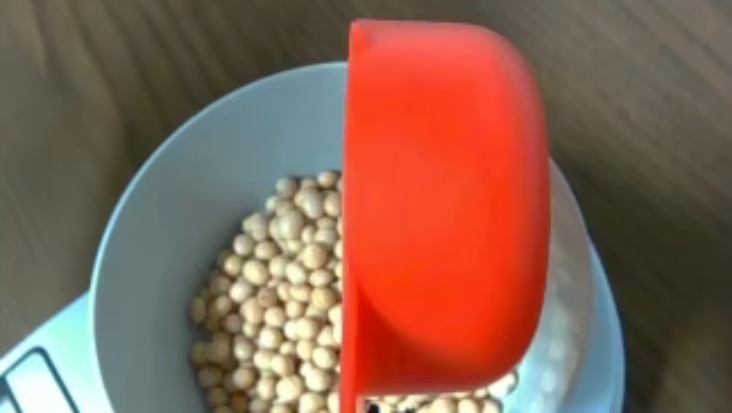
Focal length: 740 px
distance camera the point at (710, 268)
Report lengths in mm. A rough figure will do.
~244mm.
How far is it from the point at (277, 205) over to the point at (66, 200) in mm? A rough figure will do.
~119mm.
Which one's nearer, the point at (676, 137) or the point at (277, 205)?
The point at (277, 205).
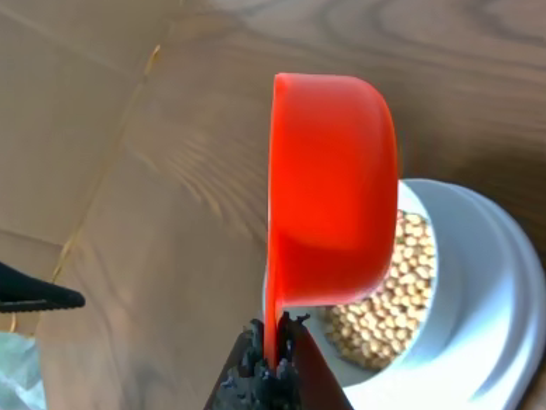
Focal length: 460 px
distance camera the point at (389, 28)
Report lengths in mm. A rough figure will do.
~407mm.
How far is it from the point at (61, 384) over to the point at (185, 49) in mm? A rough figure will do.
~604mm.
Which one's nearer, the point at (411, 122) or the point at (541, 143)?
The point at (541, 143).
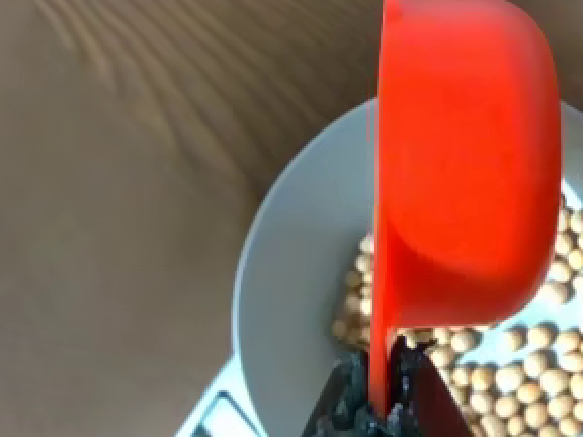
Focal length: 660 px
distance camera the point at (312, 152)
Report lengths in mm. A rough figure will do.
~202mm.
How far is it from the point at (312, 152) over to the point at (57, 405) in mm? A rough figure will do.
~220mm.
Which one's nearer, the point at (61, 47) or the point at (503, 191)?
The point at (503, 191).
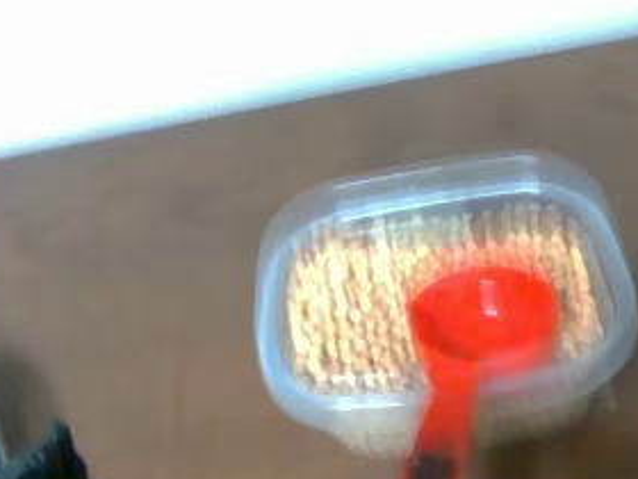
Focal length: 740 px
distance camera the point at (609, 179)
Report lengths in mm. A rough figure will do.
~445mm.
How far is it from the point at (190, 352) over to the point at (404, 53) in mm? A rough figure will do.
~277mm.
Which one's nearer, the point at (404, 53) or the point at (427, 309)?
The point at (427, 309).
